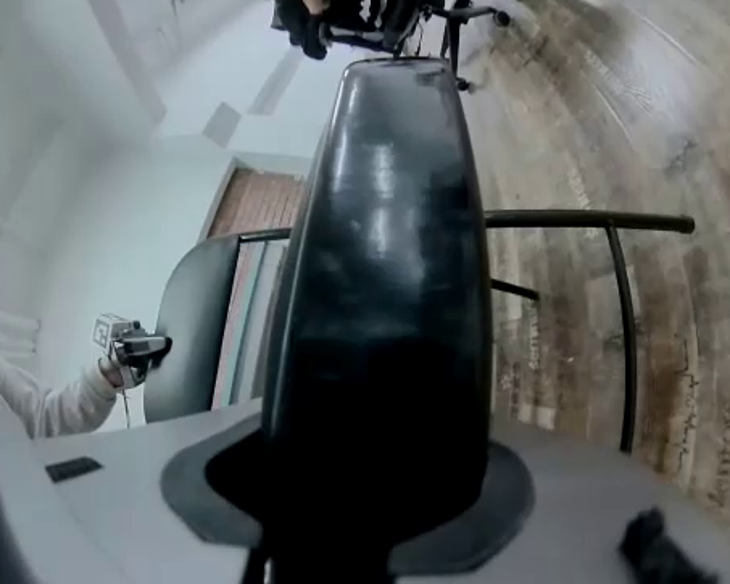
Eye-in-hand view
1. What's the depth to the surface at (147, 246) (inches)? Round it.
Looks like 51 inches.
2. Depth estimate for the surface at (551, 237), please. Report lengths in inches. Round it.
I'd estimate 20 inches.
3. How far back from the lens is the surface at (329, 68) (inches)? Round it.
It's 87 inches away.
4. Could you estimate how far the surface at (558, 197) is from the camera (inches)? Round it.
Its depth is about 19 inches.
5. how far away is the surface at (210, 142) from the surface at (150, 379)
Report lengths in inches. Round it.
About 71 inches, straight-line.
